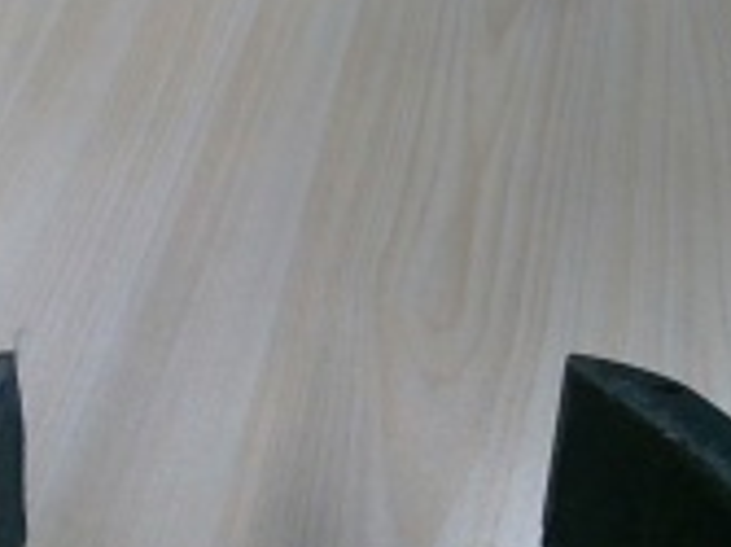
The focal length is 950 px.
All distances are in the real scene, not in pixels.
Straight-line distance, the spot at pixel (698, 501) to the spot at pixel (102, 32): 9 inches.
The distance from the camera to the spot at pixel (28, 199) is 9 inches.
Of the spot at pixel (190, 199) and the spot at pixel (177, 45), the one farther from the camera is the spot at pixel (177, 45).
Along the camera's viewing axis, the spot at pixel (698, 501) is 3 inches out.
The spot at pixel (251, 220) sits 9 inches from the camera.
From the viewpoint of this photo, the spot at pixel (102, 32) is 10 inches away.
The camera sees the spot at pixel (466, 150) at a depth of 10 inches.
